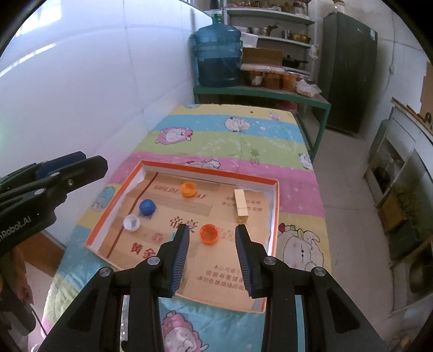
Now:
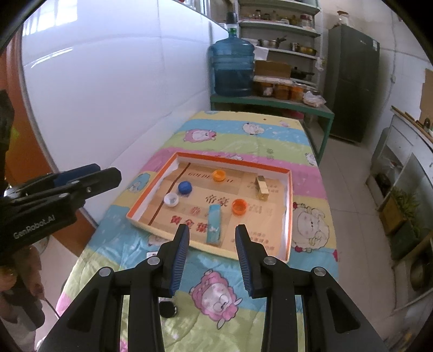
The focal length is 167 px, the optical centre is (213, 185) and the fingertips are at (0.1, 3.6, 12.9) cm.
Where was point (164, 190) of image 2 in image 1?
[126, 209]
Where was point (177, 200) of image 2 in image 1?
[138, 223]
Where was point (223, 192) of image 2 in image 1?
[191, 214]
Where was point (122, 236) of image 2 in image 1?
[86, 263]
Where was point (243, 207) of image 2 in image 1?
[214, 233]
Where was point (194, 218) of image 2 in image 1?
[156, 248]
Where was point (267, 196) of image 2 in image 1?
[246, 218]
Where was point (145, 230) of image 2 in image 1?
[104, 260]
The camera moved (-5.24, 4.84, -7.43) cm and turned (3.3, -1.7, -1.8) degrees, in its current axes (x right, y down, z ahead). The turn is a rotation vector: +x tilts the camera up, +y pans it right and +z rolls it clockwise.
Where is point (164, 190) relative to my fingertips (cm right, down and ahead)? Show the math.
Same point in image 1: (126, 209)
Lens distortion: too large to triangulate
Depth ≈ 37.2 cm
Right of the camera ≈ -11.3 cm
Down from the camera ≈ 1.1 cm
Offset = (right, down, depth) - fingertips = (-11.3, 1.1, 37.2) - (0.1, 3.6, 12.9) = (-11.4, -2.5, 24.3) cm
Is that point where the fingertips would close? no
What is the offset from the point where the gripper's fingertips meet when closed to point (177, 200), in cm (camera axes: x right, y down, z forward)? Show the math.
Same point in image 1: (138, 223)
Lens distortion: too large to triangulate
Depth ≈ 34.1 cm
Right of the camera = (x - centre x) · depth / focal length = (177 - 213) · 34.1 / 167 = -7.4 cm
Down from the camera = (y - centre y) · depth / focal length = (200 - 185) · 34.1 / 167 = 3.1 cm
Offset = (right, down, depth) - fingertips = (-7.4, 3.1, 34.1) - (0.1, 3.6, 12.9) = (-7.5, -0.5, 21.2) cm
Is that point where the fingertips would close? no
